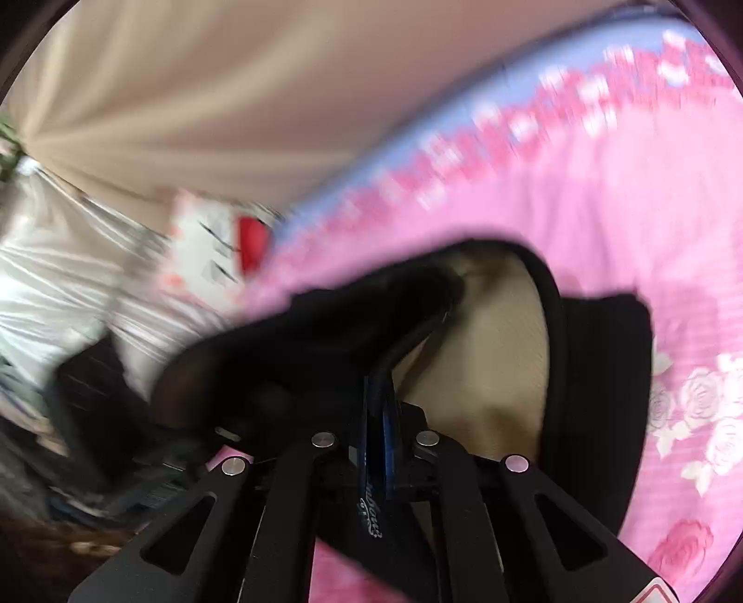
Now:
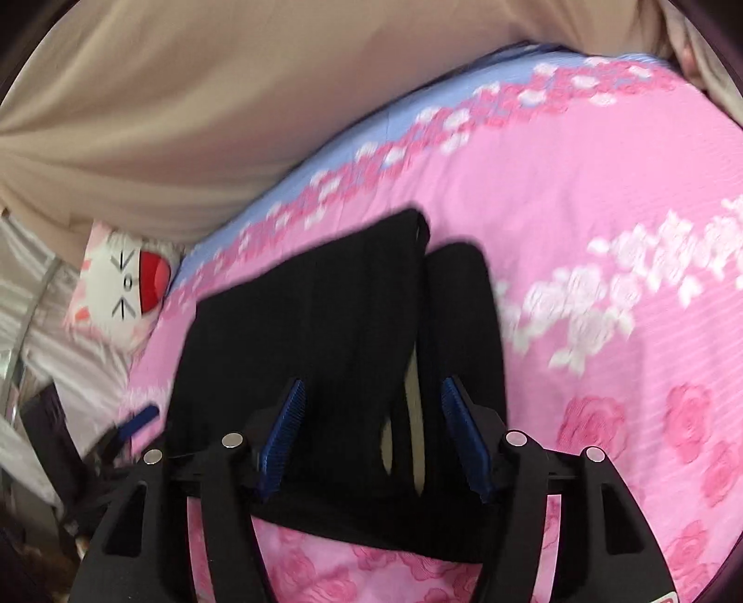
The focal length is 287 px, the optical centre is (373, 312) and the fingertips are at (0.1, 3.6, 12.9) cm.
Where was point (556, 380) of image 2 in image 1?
[677, 495]
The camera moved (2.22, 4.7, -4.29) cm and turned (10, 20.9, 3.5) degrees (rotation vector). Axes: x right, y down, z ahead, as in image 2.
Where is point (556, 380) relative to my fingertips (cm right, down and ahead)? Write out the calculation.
Same point in image 1: (677, 495)
Lens distortion: too large to triangulate
Depth ≈ 11.6 cm
Right of the camera ≈ 8.9 cm
Down from the camera ≈ 3.3 cm
From the fingertips = (right, down, depth) - fingertips = (8.9, 3.3, 11.6) - (0.1, 3.6, 12.9) = (8.8, -0.3, -1.3) cm
Is that point where the fingertips would close? no
